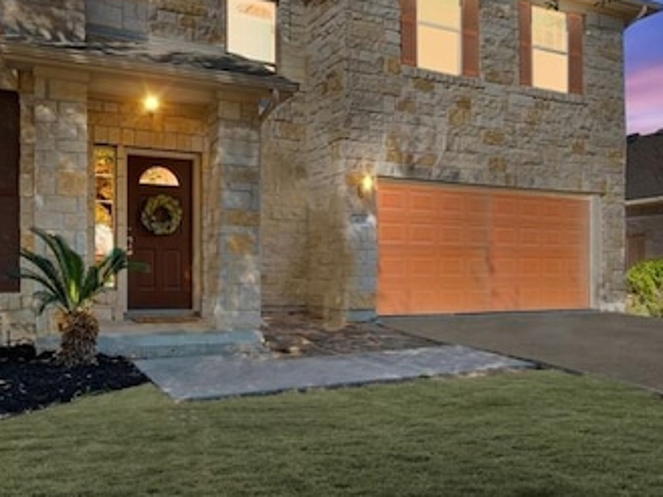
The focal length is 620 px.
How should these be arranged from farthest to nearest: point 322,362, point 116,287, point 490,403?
point 116,287 → point 322,362 → point 490,403

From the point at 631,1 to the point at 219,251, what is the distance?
431 inches

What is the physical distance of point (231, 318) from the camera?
831cm

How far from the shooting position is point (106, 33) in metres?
8.58

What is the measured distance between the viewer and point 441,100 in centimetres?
1203

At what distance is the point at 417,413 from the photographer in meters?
5.47

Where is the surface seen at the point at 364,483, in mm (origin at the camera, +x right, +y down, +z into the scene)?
(182, 1399, 3839)

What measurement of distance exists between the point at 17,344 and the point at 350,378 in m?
4.11

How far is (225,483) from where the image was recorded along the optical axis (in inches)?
148

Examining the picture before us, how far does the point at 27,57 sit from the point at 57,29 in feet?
3.25

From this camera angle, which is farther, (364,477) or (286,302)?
(286,302)

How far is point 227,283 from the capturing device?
8.31 meters

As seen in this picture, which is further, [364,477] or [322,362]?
[322,362]

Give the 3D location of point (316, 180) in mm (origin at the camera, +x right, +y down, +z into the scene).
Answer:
(-330, -1334, 11904)

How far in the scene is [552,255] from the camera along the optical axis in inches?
527

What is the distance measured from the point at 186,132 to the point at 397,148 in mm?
4060

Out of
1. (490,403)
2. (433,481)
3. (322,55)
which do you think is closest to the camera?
(433,481)

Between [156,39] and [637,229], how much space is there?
17618mm

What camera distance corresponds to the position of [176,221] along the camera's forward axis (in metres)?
9.57

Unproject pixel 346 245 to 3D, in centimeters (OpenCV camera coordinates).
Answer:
(23, -8, 1109)

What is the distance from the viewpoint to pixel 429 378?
690 centimetres

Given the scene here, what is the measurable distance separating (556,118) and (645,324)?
15.0 feet

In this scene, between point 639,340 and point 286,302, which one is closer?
point 639,340
